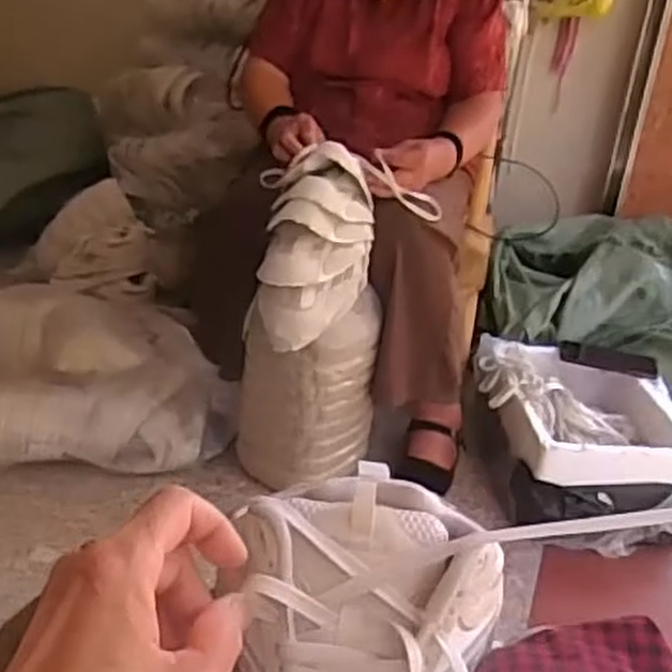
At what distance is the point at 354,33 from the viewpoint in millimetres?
1360

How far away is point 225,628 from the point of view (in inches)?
13.12

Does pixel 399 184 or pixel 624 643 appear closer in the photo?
pixel 624 643

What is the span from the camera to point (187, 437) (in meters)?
1.304

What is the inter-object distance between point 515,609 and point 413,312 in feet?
1.400

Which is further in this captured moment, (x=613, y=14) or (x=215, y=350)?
(x=613, y=14)

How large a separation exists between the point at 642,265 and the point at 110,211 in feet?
3.596

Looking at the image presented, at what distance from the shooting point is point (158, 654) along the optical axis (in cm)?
30.3

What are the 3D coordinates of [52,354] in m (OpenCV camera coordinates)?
(-0.449, 0.030, 1.312)

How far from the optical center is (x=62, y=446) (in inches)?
48.63

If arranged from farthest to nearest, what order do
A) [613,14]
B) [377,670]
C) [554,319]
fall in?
1. [613,14]
2. [554,319]
3. [377,670]

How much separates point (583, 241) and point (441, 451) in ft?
2.216

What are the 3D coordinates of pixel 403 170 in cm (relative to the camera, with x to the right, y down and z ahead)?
(9.9, -24.0, 121.0)

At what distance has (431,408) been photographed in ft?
4.421

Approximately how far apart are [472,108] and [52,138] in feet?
3.615

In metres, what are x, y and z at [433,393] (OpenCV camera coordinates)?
(0.152, 0.089, 1.305)

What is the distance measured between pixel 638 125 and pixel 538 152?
229mm

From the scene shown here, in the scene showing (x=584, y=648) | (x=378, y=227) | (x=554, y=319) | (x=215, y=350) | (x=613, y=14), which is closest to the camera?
(x=584, y=648)

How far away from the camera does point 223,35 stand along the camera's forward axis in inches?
71.67

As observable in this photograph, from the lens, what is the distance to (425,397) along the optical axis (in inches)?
51.31

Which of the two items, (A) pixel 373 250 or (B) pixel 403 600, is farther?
(A) pixel 373 250

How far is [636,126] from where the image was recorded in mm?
1866

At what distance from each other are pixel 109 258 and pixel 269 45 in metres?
0.592
